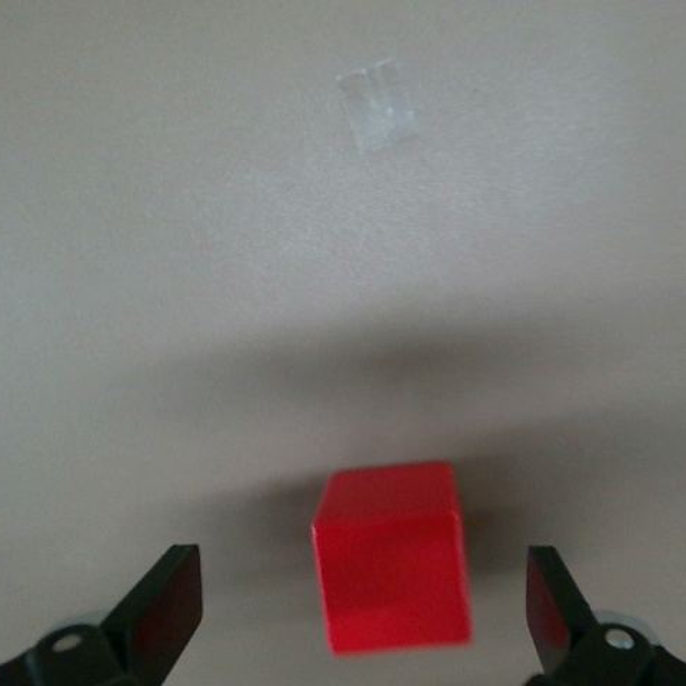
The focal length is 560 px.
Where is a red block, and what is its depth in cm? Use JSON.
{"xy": [388, 525], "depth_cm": 18.0}
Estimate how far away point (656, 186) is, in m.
0.212
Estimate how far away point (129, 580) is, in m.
0.233
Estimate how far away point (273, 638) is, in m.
0.237
